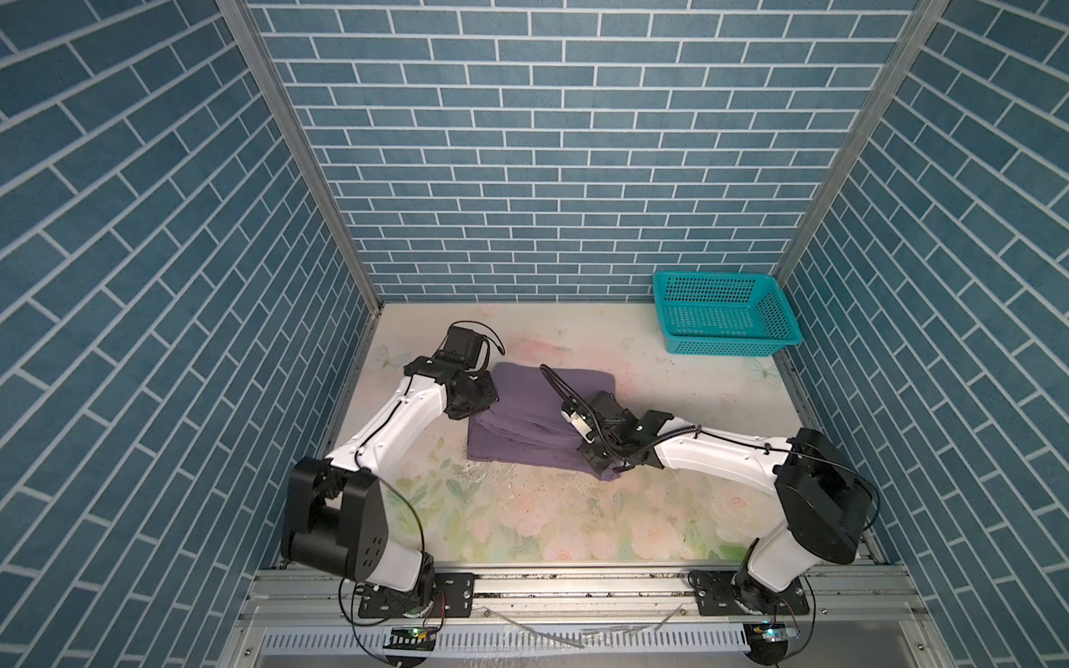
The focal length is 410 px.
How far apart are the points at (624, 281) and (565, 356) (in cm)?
29.9
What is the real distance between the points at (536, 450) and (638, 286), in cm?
59.4
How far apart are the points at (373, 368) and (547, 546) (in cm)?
64.2
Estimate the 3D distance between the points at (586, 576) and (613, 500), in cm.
15.6
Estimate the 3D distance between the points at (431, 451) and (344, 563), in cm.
51.0
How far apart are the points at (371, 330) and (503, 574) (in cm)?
79.7
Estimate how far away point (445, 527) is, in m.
0.834
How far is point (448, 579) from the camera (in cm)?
76.5
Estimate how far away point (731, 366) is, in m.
1.094
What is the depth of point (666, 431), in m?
0.611
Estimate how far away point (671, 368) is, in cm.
109.4
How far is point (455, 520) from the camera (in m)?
0.843
